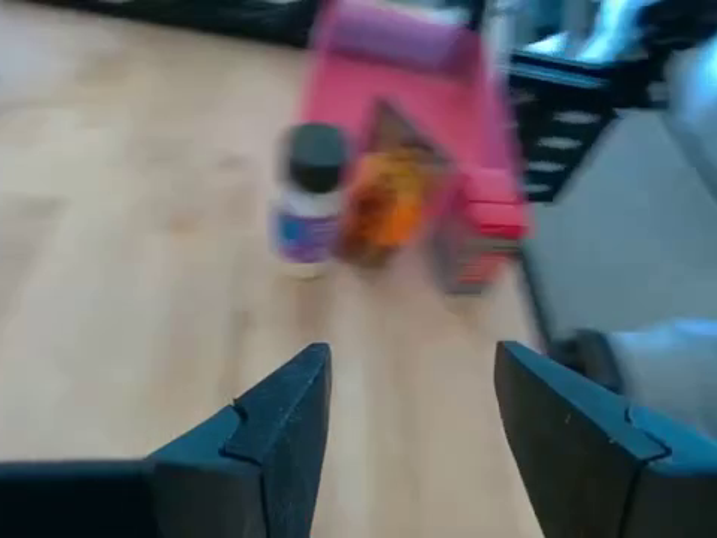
Suppose a sheet of paper hides the photo's right half. Would most of the small red box near (489, 224) be hidden? -> yes
With the camera turning rightward, would whatever is at the centre of the current view leave the shot earlier or later than the small red box near (489, 224)? -> earlier
